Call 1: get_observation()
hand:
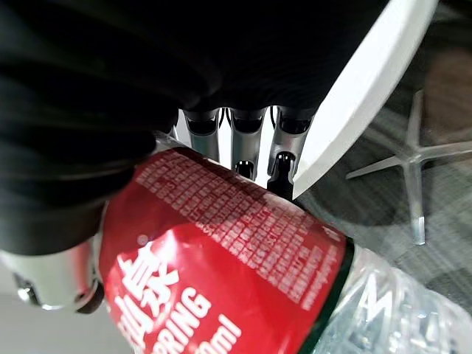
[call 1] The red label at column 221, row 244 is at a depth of 0.07 m.
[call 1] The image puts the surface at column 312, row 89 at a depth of 0.07 m.
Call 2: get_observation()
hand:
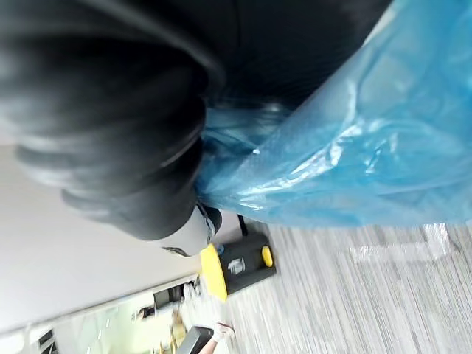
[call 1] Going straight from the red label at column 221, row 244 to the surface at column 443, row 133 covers 0.79 m.
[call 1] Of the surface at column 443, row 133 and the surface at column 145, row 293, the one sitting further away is the surface at column 443, row 133.
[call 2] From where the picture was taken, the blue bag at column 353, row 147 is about 0.07 m away.
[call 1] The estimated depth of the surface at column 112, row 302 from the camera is 0.07 m.
